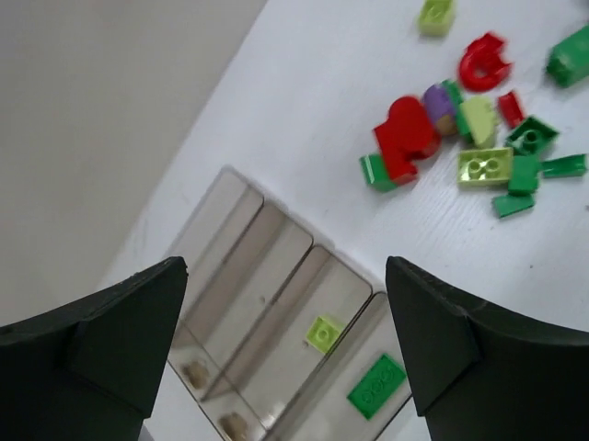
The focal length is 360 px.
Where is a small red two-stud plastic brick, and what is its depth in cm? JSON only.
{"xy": [508, 103], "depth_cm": 35.2}
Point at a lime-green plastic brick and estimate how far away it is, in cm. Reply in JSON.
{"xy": [481, 167], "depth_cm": 34.9}
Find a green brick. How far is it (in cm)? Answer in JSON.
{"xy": [373, 164], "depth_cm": 37.3}
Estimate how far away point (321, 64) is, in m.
0.47
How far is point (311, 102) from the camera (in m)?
0.47
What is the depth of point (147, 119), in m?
0.49
